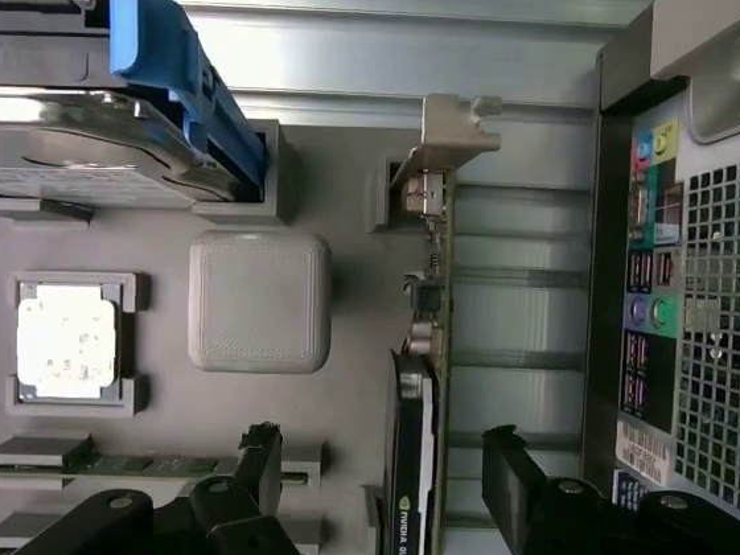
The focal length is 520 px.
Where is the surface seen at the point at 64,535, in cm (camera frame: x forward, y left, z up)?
(8.4, 5.1, -4.3)

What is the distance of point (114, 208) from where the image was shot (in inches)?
9.37

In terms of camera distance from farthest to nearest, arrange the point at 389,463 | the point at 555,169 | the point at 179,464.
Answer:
the point at 555,169 → the point at 179,464 → the point at 389,463

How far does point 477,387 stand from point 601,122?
136 millimetres

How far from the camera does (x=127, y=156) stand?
0.127 m

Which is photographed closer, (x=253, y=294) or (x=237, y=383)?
(x=253, y=294)

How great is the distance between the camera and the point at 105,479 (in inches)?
8.48

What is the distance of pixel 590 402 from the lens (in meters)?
0.240

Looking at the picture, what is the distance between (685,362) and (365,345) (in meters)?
0.131

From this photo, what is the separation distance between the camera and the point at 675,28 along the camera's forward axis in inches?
7.38

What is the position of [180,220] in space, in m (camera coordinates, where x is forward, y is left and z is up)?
(0.242, 0.089, 0.027)

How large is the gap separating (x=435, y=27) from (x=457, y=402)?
0.183m

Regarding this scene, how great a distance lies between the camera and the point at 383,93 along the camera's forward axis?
0.253 meters

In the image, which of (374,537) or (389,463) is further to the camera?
(374,537)

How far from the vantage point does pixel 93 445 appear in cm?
24.0

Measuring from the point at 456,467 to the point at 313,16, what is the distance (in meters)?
0.231

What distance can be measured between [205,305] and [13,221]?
19.4 centimetres

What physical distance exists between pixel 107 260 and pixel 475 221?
0.176 m

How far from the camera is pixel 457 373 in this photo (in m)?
0.255

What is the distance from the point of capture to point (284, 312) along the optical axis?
0.339 feet

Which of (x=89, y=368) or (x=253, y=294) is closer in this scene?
(x=253, y=294)

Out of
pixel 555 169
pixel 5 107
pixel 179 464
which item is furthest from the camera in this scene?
pixel 555 169

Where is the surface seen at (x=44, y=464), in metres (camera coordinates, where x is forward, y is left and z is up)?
(0.219, 0.142, -0.082)
